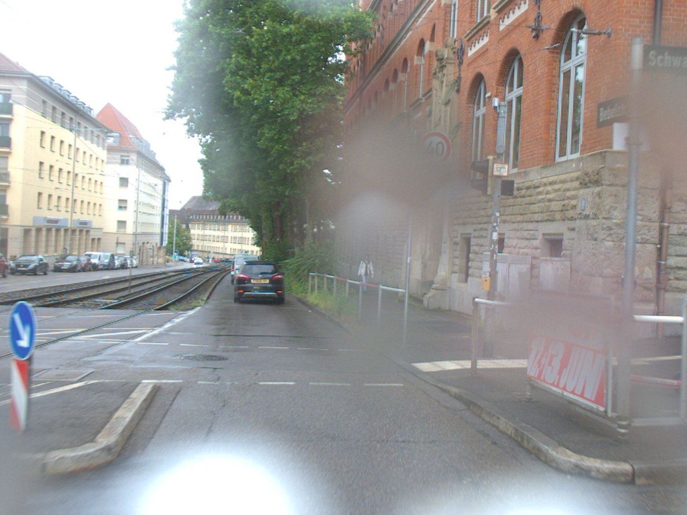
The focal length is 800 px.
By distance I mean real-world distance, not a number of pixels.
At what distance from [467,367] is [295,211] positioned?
37518mm

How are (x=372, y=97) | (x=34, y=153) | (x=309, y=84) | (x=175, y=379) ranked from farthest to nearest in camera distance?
(x=34, y=153) > (x=372, y=97) > (x=309, y=84) > (x=175, y=379)

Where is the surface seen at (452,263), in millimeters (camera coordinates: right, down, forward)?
(3281, 160, 24217)

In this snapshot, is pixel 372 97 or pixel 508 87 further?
pixel 372 97

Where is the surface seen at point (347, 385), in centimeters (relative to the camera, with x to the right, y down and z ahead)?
(5, 147, 968)

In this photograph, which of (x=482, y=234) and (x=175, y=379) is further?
(x=482, y=234)

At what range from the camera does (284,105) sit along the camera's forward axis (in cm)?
3651

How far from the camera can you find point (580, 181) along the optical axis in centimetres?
1505

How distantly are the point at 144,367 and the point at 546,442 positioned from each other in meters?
6.07

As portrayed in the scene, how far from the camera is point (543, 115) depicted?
687 inches

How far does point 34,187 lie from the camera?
238 ft

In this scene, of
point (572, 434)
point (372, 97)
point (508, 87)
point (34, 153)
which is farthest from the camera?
point (34, 153)

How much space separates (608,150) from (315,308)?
499 inches

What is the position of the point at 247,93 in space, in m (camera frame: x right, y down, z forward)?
(-4.46, -7.25, 37.03)

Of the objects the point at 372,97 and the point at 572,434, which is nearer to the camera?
the point at 572,434

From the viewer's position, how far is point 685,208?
14.2 metres

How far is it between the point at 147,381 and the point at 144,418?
1.29 metres

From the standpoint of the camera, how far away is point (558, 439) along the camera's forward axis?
6540 mm

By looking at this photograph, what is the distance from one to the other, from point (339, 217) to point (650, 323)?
59.8m

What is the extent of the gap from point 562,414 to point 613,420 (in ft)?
3.02

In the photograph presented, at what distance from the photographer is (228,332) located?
55.0ft

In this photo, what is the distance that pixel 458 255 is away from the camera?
23.6 m

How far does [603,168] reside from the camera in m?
14.0
